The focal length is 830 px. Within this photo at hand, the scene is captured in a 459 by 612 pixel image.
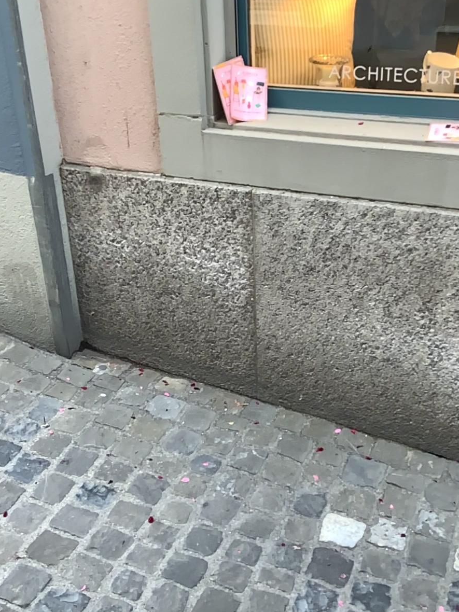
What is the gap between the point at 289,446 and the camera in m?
2.31

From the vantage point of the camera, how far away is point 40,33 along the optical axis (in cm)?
222

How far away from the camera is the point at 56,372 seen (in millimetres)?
2566

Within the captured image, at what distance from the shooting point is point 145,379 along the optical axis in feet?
8.39

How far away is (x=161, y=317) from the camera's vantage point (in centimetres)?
251

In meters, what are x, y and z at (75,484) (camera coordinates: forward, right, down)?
(2.16, -0.40, 0.47)

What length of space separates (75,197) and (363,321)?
925 millimetres

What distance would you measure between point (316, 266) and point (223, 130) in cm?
44

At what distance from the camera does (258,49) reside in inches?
88.8

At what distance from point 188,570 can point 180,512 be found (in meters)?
0.19

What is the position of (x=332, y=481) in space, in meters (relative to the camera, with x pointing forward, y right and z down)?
(2.20, 0.27, 0.47)

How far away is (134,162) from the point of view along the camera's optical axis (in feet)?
7.62

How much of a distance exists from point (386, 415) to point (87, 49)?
1.30 metres

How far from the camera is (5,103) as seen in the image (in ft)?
7.56

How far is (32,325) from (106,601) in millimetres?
1068

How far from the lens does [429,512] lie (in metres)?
2.11

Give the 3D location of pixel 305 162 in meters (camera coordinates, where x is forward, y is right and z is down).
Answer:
(2.11, 0.19, -0.37)

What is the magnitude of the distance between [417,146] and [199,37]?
611 mm
